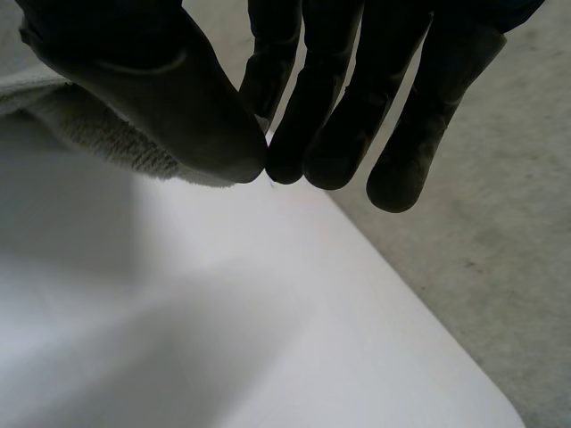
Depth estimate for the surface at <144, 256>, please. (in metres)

Roughly 0.280 m from the viewpoint.

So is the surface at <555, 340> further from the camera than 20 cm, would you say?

Yes

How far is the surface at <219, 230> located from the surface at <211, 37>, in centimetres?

About 60.1 cm apart.

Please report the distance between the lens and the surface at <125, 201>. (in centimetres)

The depth is 30.8 cm.

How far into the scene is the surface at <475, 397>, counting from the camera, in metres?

The camera is 0.491 m from the surface at <475, 397>.

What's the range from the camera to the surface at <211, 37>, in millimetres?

It's about 798 mm away.

